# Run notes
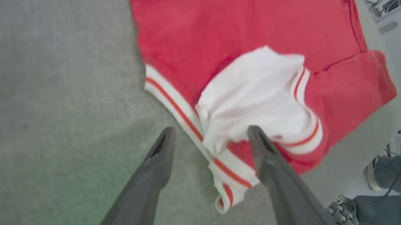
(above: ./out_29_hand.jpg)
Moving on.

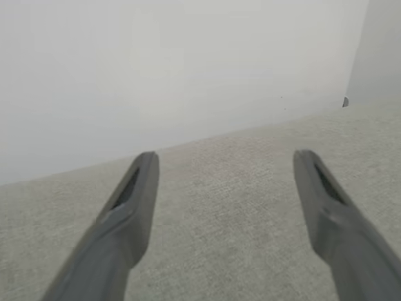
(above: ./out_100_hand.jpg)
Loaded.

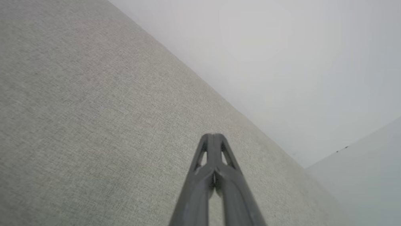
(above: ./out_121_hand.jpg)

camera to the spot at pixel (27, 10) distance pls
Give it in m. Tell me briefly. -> The depth is 0.24 m.
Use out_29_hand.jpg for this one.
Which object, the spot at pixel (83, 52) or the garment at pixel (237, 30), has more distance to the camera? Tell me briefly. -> Looks like the garment at pixel (237, 30).
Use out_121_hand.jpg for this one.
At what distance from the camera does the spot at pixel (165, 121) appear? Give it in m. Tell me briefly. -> 0.26 m or so.
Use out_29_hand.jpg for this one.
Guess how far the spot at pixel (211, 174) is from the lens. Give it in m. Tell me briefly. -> Approximately 0.15 m.
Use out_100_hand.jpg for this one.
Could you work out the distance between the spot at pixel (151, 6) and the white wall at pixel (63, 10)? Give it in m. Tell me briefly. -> Estimated: 0.09 m.
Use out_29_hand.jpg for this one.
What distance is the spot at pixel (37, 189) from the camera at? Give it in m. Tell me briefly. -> Somewhere near 0.11 m.
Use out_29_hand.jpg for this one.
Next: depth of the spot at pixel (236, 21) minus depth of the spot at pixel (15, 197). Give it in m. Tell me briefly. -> by 0.07 m
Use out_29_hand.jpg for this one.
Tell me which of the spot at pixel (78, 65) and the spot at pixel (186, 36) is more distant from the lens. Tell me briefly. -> The spot at pixel (186, 36) is deeper.
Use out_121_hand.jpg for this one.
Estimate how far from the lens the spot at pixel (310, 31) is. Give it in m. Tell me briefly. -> 0.52 m from the camera.
